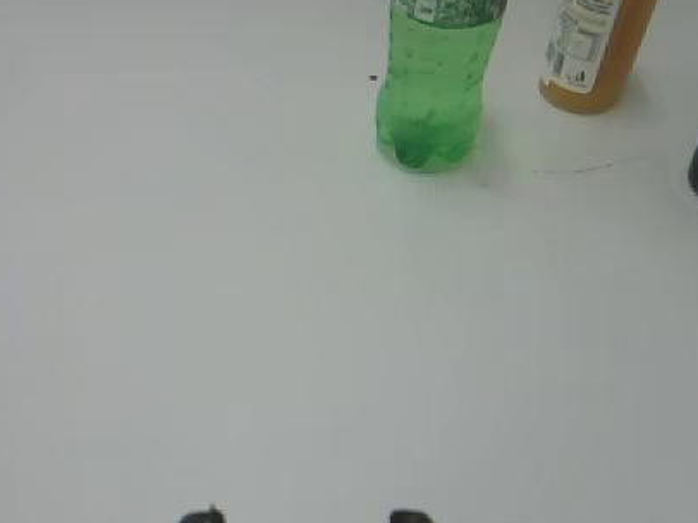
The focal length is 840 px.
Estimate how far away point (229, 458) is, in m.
0.340
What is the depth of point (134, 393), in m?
0.358
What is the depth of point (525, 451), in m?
0.350
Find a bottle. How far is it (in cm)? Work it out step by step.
Pixel: (446, 6)
Edges: (389, 58), (485, 70)
Apparent size = √((485 - 389)² + (70 - 58)²) = 97 px
Actual size ≈ 4.7 cm
Distance from the camera = focal length · actual size / apparent size = 840 · 4.7 / 97 = 40.7 cm
